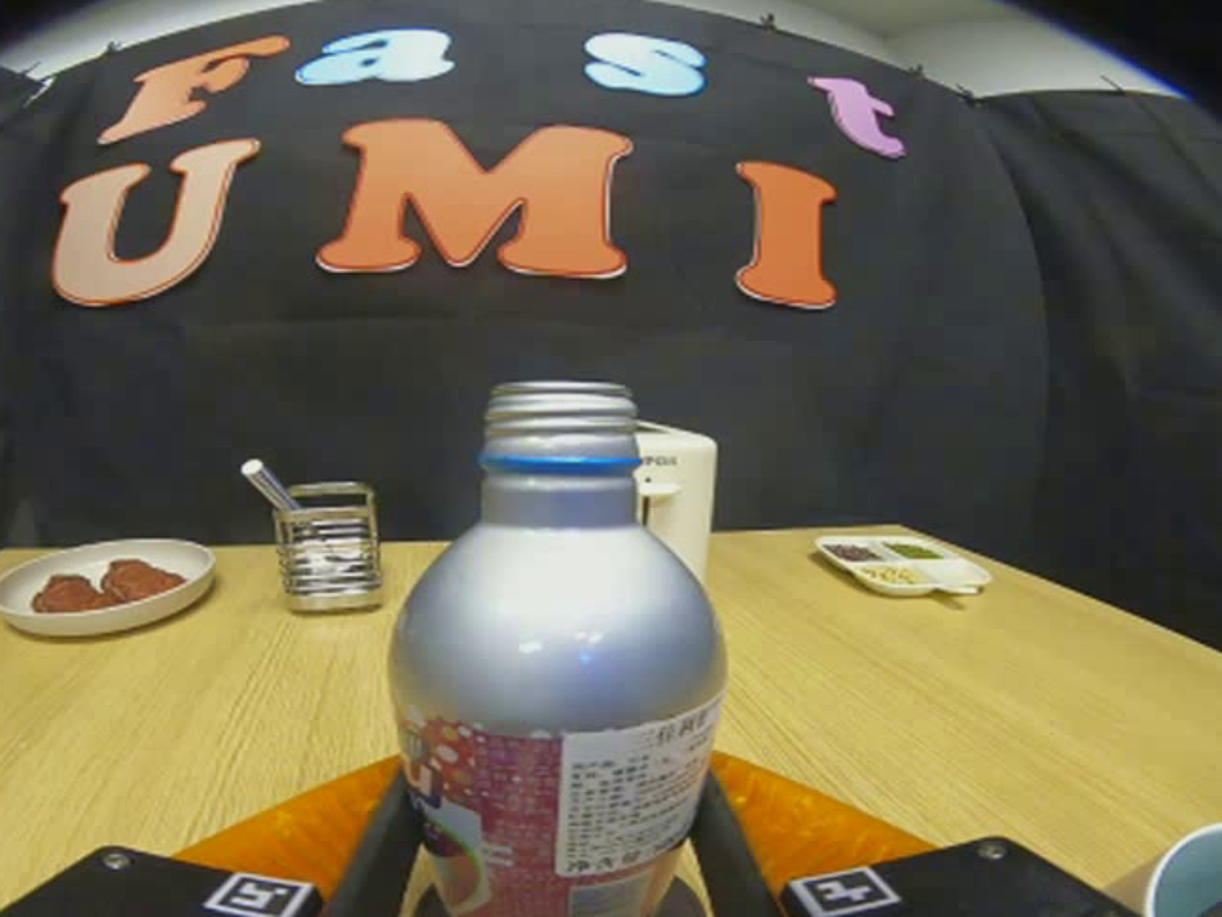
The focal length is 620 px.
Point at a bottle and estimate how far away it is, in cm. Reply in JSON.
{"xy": [557, 629], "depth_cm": 9.6}
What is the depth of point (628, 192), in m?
0.532
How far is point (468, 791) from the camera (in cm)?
10.2
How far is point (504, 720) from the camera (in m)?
0.095
